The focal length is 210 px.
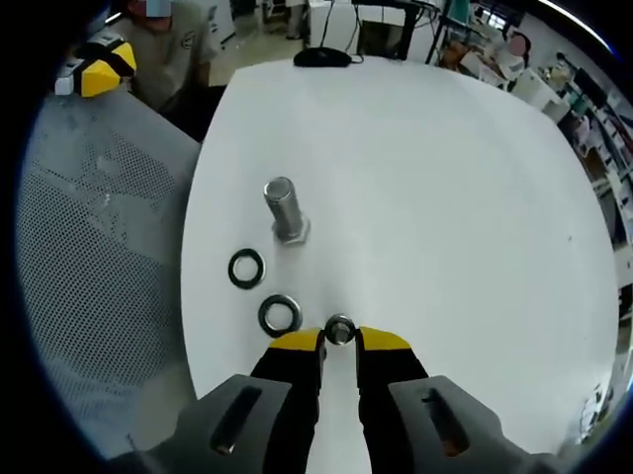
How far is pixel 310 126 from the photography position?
0.774 feet

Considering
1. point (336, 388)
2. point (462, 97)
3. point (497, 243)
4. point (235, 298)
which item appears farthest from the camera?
point (462, 97)

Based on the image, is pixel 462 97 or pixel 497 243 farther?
pixel 462 97

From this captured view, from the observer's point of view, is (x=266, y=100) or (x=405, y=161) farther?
(x=266, y=100)

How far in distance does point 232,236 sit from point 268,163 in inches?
3.53

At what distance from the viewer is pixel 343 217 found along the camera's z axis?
0.632 feet

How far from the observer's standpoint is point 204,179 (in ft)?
0.68

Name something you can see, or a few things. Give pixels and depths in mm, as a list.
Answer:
- small washer (339, 329): 124 mm
- white table (425, 197): 203 mm
- steel threaded stud (284, 209): 132 mm

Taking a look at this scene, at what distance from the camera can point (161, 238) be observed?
0.18 meters

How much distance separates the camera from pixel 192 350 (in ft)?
0.47

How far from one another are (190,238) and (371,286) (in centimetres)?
18.4

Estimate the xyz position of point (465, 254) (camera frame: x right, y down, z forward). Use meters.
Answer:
(0.139, 0.017, 0.183)

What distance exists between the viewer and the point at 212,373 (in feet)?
0.45

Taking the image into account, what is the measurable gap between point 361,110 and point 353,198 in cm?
15.2

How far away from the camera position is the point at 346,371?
14.6cm

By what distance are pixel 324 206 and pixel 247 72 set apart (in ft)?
1.24

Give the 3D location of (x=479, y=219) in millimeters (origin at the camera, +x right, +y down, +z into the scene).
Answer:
(173, -22, 198)

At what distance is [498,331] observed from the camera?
15.4 cm
